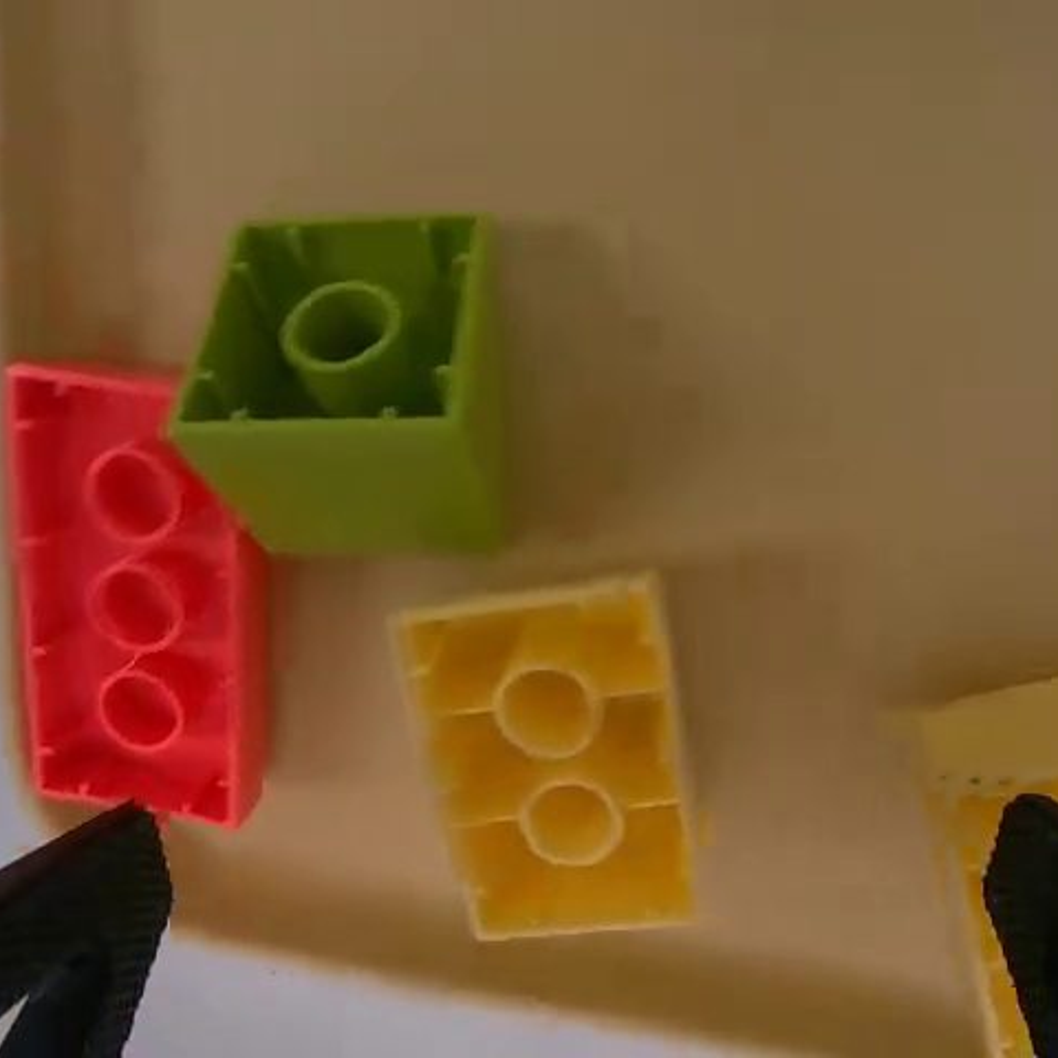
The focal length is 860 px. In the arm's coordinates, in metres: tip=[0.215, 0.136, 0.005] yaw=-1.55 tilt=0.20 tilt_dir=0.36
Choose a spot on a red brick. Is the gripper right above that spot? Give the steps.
Red brick: at (133, 605)
Where the gripper would land: (589, 770)
Offset right in the picture ≈ -0.068 m
Offset up in the picture ≈ 0.016 m
Picture right, in the arm's axes = (cos(yaw), sin(yaw)) = (cos(-1.55), sin(-1.55)) = (0.021, -1.000)
Picture up, in the arm's axes = (-sin(yaw), cos(yaw)) = (1.000, 0.021)
Move = offset right × picture right + offset up × picture up = -0.068 × (0.021, -1.000) + 0.016 × (1.000, 0.021) = (0.015, 0.068) m
Goal = tip + move = (0.215, 0.136) + (0.015, 0.068) = (0.230, 0.204) m
Distance to move = √(0.015² + 0.068²) = 0.070 m
Lined up (within 0.02 m)? 0.070 ≥ 0.02, so no
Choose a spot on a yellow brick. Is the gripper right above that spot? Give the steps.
Yellow brick: at (547, 763)
Where the gripper would land: (589, 770)
Offset right in the picture ≈ -0.005 m
Offset up in the picture ≈ 0.000 m
Picture right, in the arm's axes = (cos(yaw), sin(yaw)) = (cos(-1.55), sin(-1.55)) = (0.021, -1.000)
Picture up, in the arm's axes = (-sin(yaw), cos(yaw)) = (1.000, 0.021)
Move = offset right × picture right + offset up × picture up = -0.005 × (0.021, -1.000) + 0.000 × (1.000, 0.021) = (0.000, 0.005) m
Goal = tip + move = (0.215, 0.136) + (0.000, 0.005) = (0.215, 0.141) m
Distance to move = √(0.000² + 0.005²) = 0.005 m
Lined up (within 0.02 m)? 0.005 < 0.02, so yes
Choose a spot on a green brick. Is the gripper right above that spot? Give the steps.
Green brick: at (349, 384)
Where the gripper would land: (589, 770)
Offset right in the picture ≈ -0.027 m
Offset up in the picture ≈ 0.050 m
Picture right, in the arm's axes = (cos(yaw), sin(yaw)) = (cos(-1.55), sin(-1.55)) = (0.021, -1.000)
Picture up, in the arm's axes = (-sin(yaw), cos(yaw)) = (1.000, 0.021)
Move = offset right × picture right + offset up × picture up = -0.027 × (0.021, -1.000) + 0.050 × (1.000, 0.021) = (0.049, 0.028) m
Goal = tip + move = (0.215, 0.136) + (0.049, 0.028) = (0.264, 0.164) m
Distance to move = √(0.049² + 0.028²) = 0.056 m
Lined up (within 0.02 m)? 0.056 ≥ 0.02, so no
